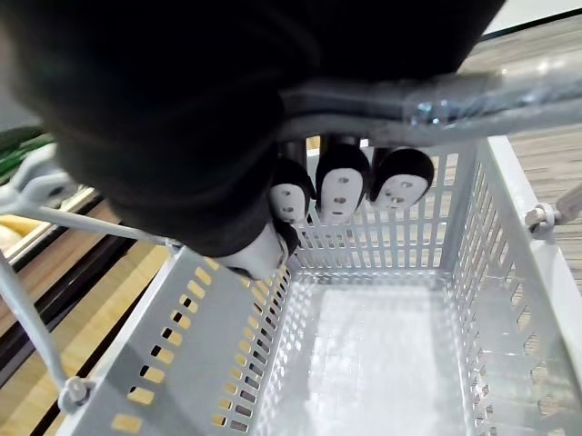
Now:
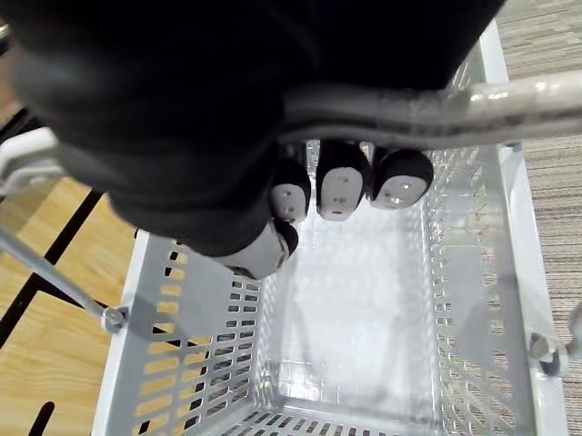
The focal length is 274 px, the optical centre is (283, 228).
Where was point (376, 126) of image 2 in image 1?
on the gripper
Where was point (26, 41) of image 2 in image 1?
on the gripper
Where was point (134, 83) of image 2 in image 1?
on the gripper
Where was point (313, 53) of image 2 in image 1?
on the gripper
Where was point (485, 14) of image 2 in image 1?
on the gripper
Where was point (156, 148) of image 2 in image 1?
on the gripper
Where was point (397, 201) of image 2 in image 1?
on the gripper
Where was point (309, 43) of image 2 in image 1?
on the gripper
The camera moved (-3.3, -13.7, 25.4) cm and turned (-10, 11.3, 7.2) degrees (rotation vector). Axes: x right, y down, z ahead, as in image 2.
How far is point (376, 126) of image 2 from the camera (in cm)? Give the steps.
In image 1: it moves with the camera, so can't triangulate
Depth ≈ 6.8 cm
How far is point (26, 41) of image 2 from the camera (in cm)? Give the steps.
In image 1: it moves with the camera, so can't triangulate
Depth ≈ 4.0 cm
